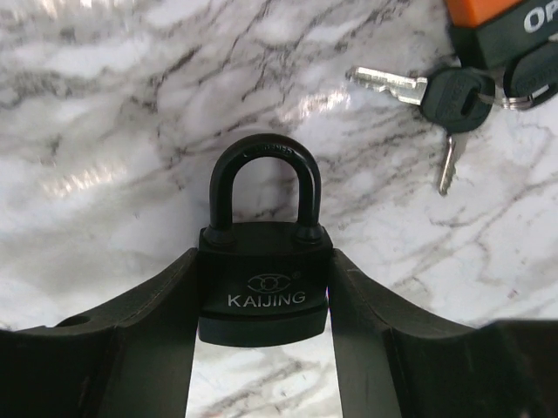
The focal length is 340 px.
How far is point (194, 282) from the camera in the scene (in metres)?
0.12

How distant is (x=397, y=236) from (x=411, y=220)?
11 millimetres

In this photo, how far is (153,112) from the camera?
0.381 feet

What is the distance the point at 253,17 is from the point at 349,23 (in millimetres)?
33

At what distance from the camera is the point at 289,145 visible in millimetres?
115

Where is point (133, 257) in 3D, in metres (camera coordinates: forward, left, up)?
(0.146, 0.063, -0.019)

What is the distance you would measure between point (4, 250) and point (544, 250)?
287 mm

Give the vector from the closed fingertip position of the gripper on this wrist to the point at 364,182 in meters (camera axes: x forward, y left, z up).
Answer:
(0.004, -0.044, 0.033)

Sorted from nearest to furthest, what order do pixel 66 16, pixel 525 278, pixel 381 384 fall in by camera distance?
1. pixel 381 384
2. pixel 66 16
3. pixel 525 278

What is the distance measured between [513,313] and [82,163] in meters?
0.29

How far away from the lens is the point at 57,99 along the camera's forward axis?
0.11m

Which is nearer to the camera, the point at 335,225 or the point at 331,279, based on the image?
the point at 331,279

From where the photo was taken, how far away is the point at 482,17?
0.11 meters

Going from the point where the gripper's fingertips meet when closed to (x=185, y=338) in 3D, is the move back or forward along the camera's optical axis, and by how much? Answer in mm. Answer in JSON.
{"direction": "back", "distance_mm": 38}

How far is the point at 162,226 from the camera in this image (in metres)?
0.14

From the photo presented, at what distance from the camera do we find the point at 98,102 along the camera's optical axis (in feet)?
0.36

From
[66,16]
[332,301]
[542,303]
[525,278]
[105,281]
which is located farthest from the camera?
[542,303]

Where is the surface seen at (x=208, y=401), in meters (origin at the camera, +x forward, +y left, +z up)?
(0.217, 0.046, -0.120)

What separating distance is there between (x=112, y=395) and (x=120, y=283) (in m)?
0.09

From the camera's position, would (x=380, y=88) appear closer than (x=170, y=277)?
No

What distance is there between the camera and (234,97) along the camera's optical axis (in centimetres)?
12.0

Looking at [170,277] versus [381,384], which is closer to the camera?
[381,384]

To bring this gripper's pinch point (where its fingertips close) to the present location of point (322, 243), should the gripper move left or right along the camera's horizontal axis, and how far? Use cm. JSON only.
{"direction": "right", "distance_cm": 2.2}

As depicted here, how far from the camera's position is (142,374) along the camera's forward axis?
0.08m

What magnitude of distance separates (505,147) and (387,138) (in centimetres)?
6.5

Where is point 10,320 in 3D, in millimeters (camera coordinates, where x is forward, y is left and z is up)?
(149, 119, -47)

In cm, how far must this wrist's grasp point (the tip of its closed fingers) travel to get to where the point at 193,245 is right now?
3.2
